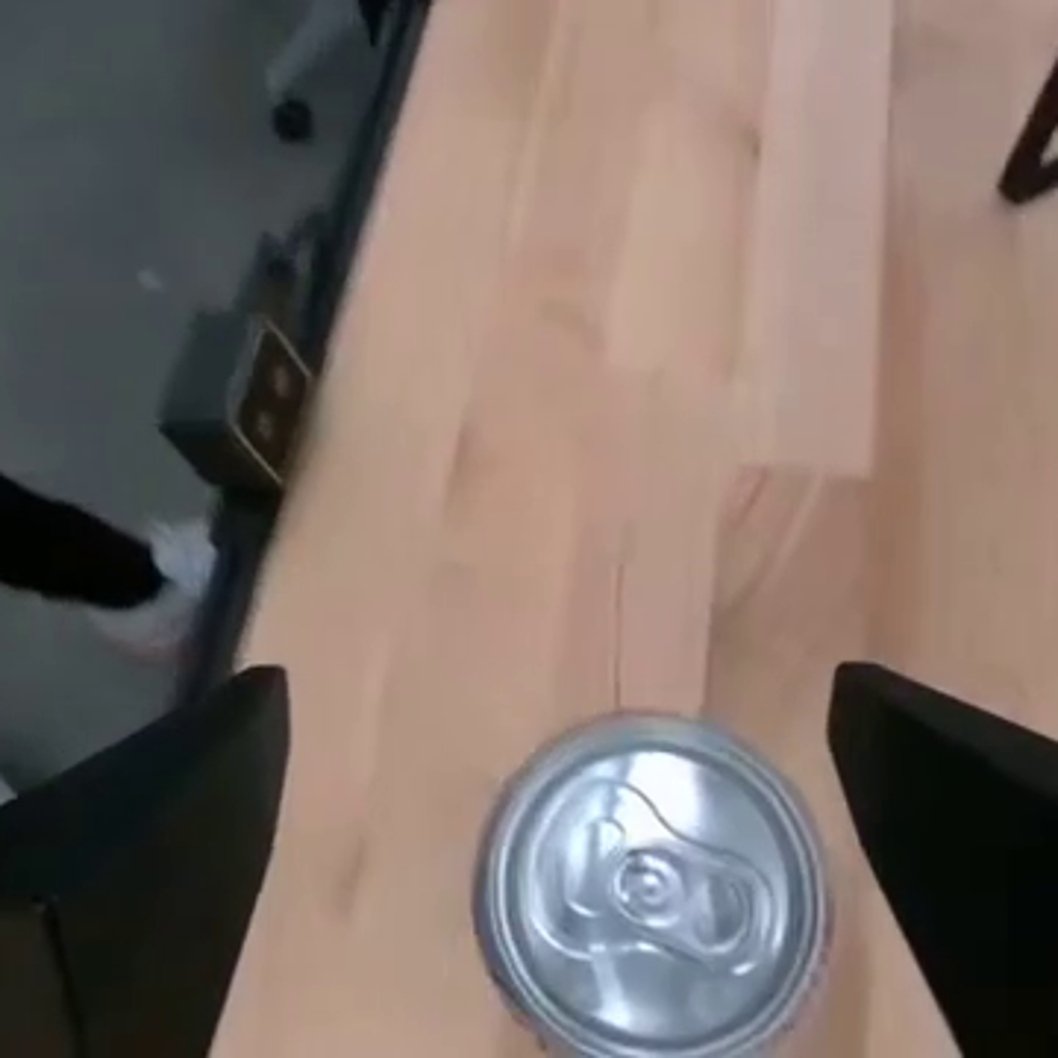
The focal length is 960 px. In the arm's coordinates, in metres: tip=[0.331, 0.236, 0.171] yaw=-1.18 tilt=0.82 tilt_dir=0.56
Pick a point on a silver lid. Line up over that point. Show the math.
Silver lid: pixel (653, 877)
Where the gripper would land: (609, 795)
Error right in the picture: about 0.007 m
Error up in the picture: about -0.013 m
Picture right, in the arm's axes = (cos(yaw), sin(yaw)) = (cos(-1.18), sin(-1.18)) = (0.381, -0.925)
Picture up, in the arm's axes = (-sin(yaw), cos(yaw)) = (0.925, 0.381)
Move = error right * picture right + error up * picture up = 0.007 * (0.381, -0.925) + (-0.013) * (0.925, 0.381) = (-0.009, -0.011) m
Target = tip + move = (0.331, 0.236) + (-0.009, -0.011) = (0.322, 0.225) m
Distance to move = sqrt((-0.009)^2 + (-0.011)^2) = 0.014 m
Already lined up (within 0.02 m)? 0.014 < 0.02, so yes
